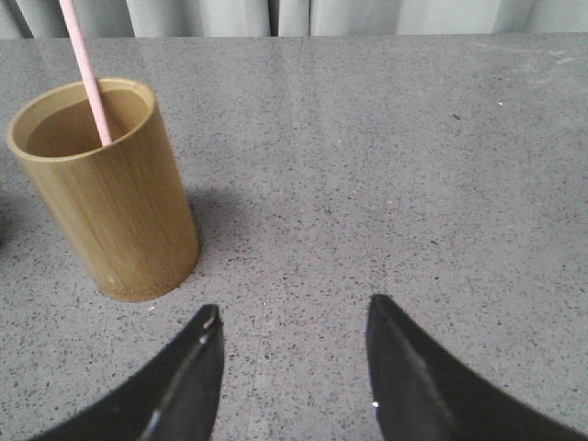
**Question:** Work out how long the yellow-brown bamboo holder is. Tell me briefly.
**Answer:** 0.146 m.

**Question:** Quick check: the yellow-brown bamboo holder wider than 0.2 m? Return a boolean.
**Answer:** False

